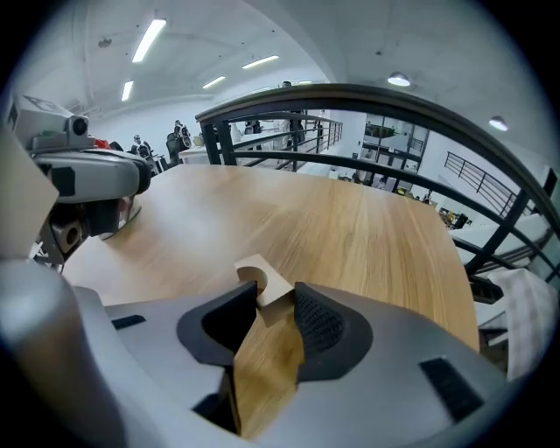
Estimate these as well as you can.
How far does pixel <198, 213> lie from the point of view of this shot? Roughly is fine. 25 centimeters
How far does pixel <267, 176> lie from the point of view of this shot? Roughly is fine. 38 centimeters
How far does pixel <334, 304> lie from the point of view of this shot? Roughly is fine. 7 centimeters
How far does pixel <171, 175> lie from the point of view of this shot? Roughly is fine. 53 centimeters
How far does pixel <167, 255> lie from the point of view of this shot? Roughly is fine. 17 centimeters
How far does pixel <335, 243> lie from the point of view of this shot? Roughly is fine. 17 centimeters
Kindly provide the distance between pixel <167, 255> and pixel <334, 304>. Roughly is fine. 23 centimeters
